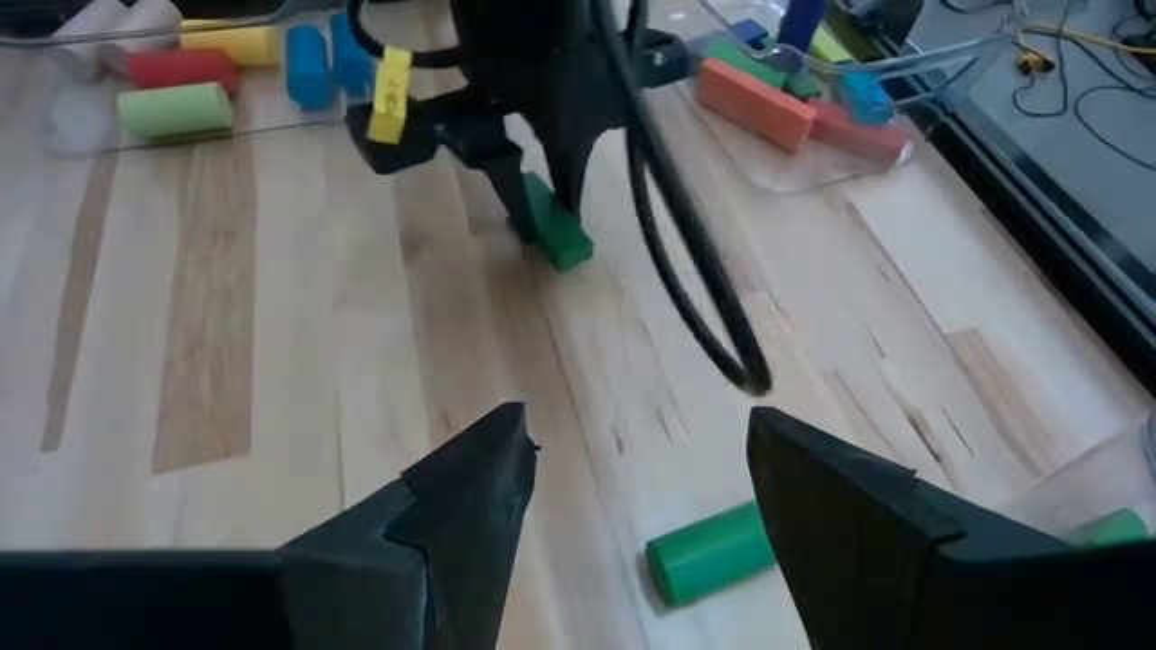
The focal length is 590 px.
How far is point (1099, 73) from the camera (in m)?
2.104
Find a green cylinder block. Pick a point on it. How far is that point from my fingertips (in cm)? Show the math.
Where the fingertips would meet: at (644, 427), depth ≈ 10.9 cm
Green cylinder block: at (710, 553), depth ≈ 25.0 cm
Ahead = object depth − fingertip depth = 25.0 − 10.9 = 14.1 cm
Right of the fingertips ≈ 4.2 cm
Down from the fingertips ≈ 7.8 cm
Total distance = √(ahead² + right² + down²) = √(14.1² + 4.2² + 7.8²) = 16.7 cm
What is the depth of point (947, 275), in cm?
37.9
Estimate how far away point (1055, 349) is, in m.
0.351
